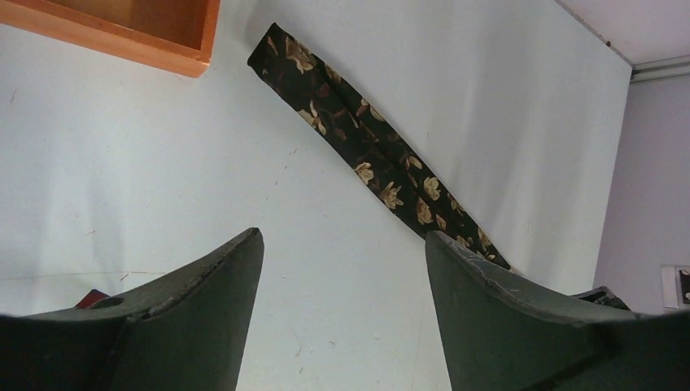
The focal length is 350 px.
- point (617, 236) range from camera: 68.6 cm
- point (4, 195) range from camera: 20.5 cm
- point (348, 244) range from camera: 34.1 cm
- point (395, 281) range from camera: 37.9 cm
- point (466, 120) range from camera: 41.2 cm
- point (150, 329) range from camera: 6.6 cm
